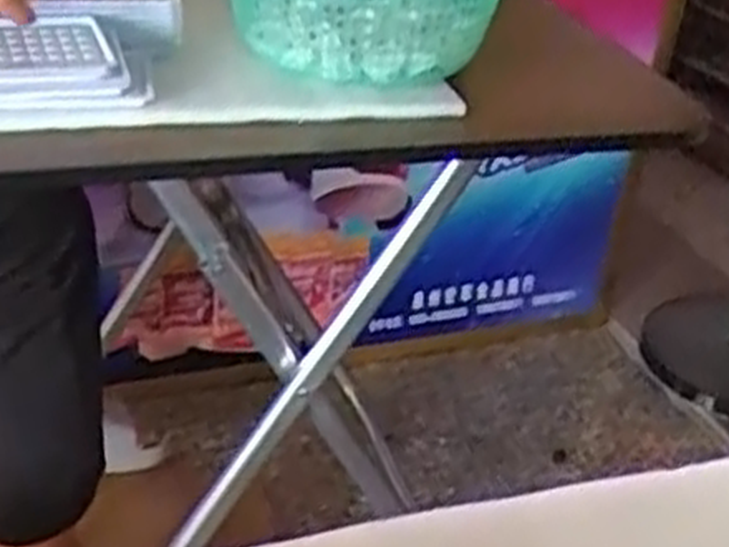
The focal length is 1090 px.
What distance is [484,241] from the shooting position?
162.9cm

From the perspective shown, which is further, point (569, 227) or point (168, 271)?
point (569, 227)

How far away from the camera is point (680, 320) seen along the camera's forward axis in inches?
70.35

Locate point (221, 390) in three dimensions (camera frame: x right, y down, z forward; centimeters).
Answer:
(-20.1, 16.4, 153.4)

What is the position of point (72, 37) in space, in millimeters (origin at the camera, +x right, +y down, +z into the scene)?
(-207, -167, 760)

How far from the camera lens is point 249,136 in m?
0.752

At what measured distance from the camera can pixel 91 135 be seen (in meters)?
0.726

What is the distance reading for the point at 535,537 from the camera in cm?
35.8

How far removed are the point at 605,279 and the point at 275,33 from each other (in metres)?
1.087

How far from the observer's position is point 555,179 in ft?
5.362

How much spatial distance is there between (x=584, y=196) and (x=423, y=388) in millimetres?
386

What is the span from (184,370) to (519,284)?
542 mm

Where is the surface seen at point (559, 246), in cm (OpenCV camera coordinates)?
(30.3, -4.3, 171.5)

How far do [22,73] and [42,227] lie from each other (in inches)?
4.57

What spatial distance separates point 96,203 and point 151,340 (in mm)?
302

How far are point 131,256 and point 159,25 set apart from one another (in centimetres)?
64.7

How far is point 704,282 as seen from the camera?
1.775 meters

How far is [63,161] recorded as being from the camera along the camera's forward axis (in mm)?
699

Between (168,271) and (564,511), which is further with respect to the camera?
(168,271)

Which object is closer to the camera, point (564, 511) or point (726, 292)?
point (564, 511)

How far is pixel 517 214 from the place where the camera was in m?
1.629

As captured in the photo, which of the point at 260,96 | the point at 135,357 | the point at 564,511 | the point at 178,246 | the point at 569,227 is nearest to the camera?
the point at 564,511

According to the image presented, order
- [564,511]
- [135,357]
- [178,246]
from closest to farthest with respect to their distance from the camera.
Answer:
[564,511]
[178,246]
[135,357]
